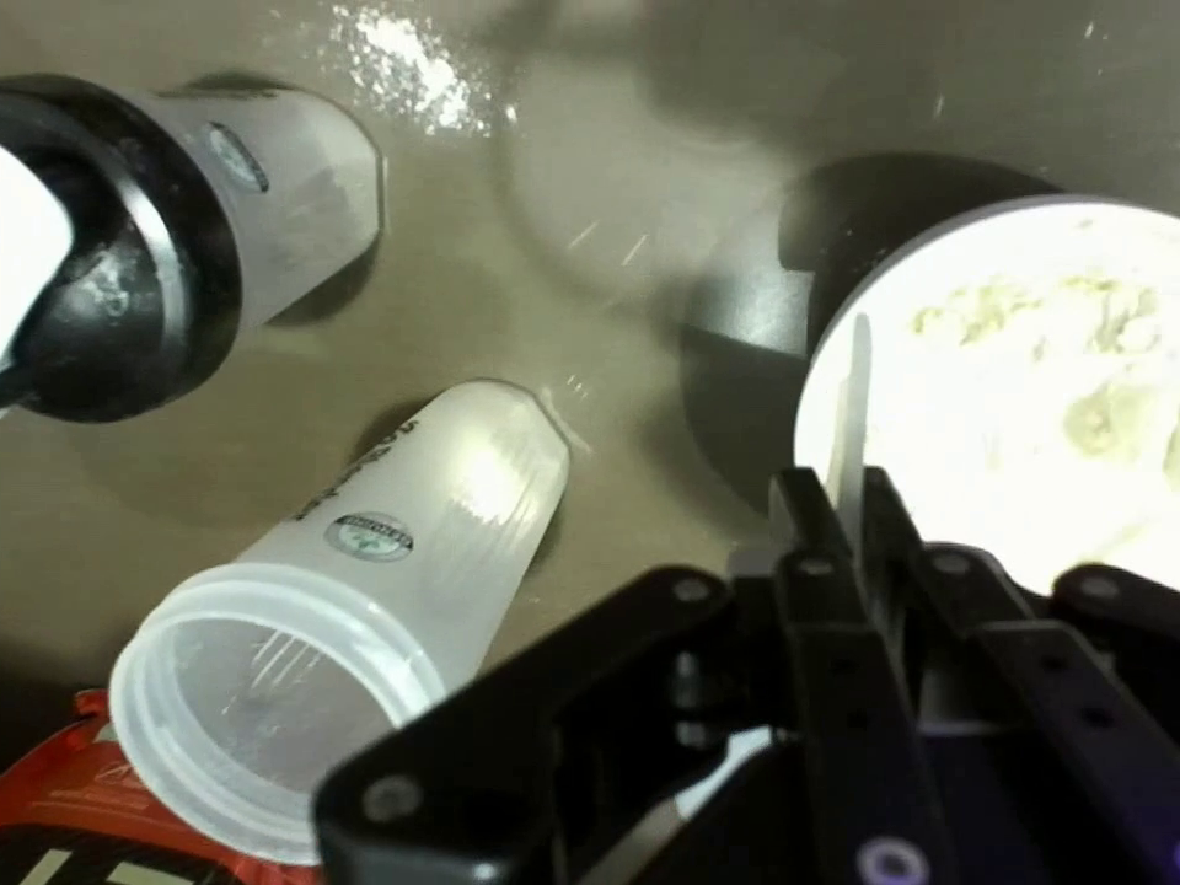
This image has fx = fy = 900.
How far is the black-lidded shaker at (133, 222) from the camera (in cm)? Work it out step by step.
True size ≈ 8.8 cm
Endpoints: (133, 94), (133, 416)
Size in pixels = 416 - 94 = 322 px
Distance from the camera = focal length * true size / size in pixels = 900 * 8.8 / 322 = 24.6 cm
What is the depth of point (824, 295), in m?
0.358
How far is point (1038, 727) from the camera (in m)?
0.088
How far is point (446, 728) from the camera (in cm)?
9.4
